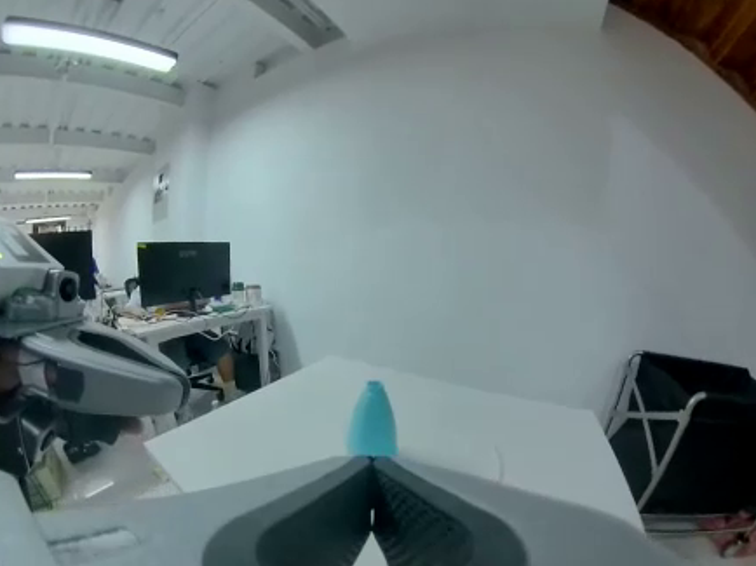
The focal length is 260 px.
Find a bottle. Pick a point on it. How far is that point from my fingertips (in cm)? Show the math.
Where the fingertips would meet: pixel (358, 446), depth ~ 10.7 cm
Bottle: pixel (371, 418), depth ~ 36.0 cm
Forward = object depth - fingertip depth = 36.0 - 10.7 = 25.3 cm
Right of the fingertips ~ 0.3 cm
Down from the fingertips ~ 8.4 cm
Total distance = sqrt(forward**2 + right**2 + down**2) = sqrt(25.3**2 + 0.3**2 + 8.4**2) = 26.7 cm
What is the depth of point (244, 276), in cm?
205.3
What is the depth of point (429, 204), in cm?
128.4
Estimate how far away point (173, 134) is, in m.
1.973
